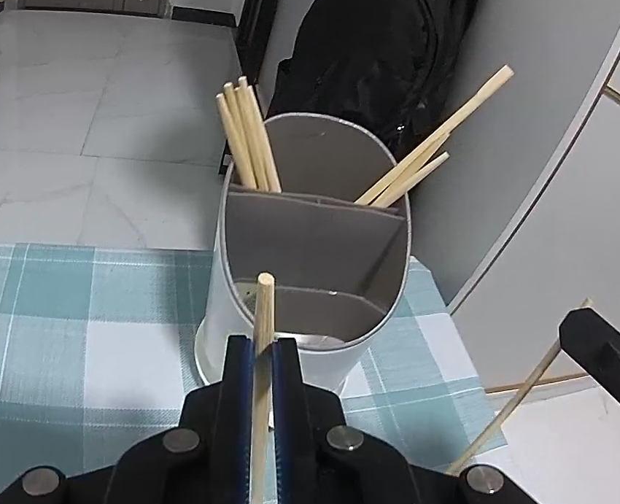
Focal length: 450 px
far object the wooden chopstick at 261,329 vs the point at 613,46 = the point at 613,46
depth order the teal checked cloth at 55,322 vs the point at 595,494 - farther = the point at 595,494
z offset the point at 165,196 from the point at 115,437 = 83 centimeters
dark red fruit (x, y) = not in frame
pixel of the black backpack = 376,37
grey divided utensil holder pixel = 318,270
